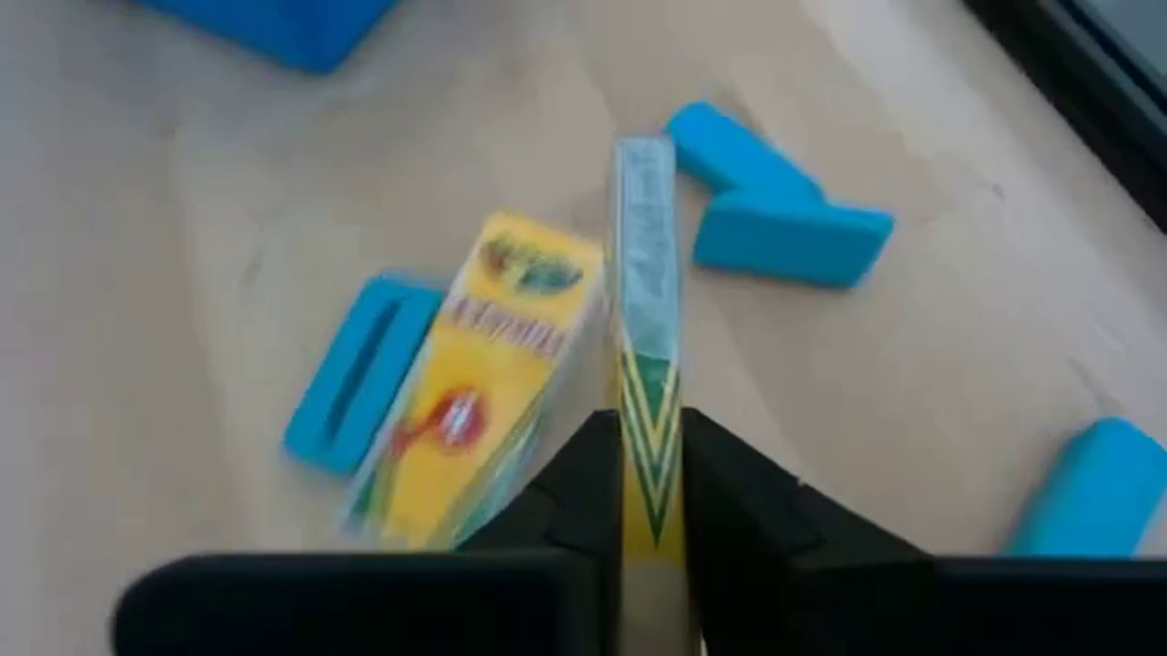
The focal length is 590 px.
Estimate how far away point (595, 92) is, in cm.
20.9
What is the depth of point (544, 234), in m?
0.17
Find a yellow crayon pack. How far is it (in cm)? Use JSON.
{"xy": [456, 438], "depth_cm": 14.4}
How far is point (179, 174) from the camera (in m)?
0.18
